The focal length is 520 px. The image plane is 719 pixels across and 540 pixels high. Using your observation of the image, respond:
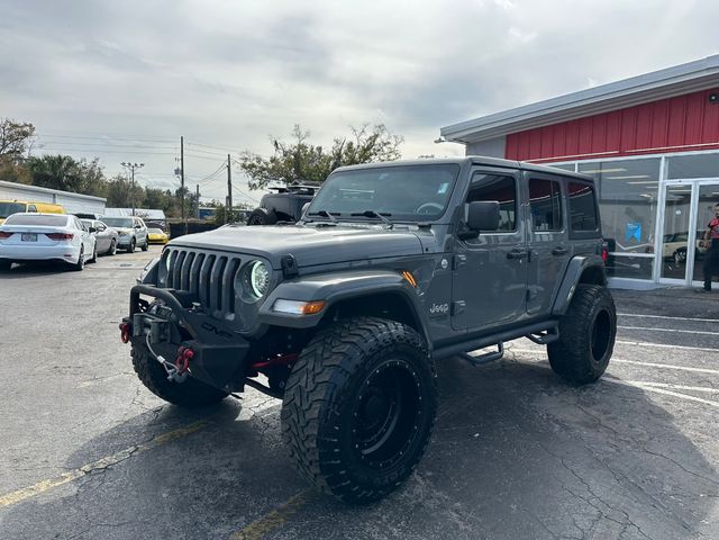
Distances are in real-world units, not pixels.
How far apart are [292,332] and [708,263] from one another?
1011cm

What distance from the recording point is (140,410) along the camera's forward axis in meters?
4.05

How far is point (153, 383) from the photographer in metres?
3.74

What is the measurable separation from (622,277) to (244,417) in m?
10.5

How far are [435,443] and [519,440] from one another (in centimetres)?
60

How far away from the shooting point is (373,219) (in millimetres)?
3789

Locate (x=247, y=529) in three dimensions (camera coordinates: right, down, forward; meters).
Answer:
(-0.55, 1.27, 2.56)

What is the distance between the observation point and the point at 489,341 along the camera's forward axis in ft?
12.8

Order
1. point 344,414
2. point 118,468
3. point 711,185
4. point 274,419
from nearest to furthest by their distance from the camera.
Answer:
point 344,414 < point 118,468 < point 274,419 < point 711,185

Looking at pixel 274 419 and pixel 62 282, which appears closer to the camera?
pixel 274 419

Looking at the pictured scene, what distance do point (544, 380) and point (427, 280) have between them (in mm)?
2364

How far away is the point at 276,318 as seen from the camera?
102 inches

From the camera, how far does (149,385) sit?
3.77m

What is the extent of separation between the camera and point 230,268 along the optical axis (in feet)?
9.65

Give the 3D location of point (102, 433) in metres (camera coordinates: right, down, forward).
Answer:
(-1.78, 1.13, 3.62)

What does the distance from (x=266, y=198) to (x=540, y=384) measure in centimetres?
902

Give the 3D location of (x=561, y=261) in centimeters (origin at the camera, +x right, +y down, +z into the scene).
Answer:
(180, -8, 465)

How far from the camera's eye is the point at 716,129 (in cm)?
997

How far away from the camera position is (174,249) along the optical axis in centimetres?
345

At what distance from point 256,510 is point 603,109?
11465 mm

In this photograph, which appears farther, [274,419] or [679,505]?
[274,419]

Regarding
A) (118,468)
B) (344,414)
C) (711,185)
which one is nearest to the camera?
(344,414)

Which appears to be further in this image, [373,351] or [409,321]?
[409,321]
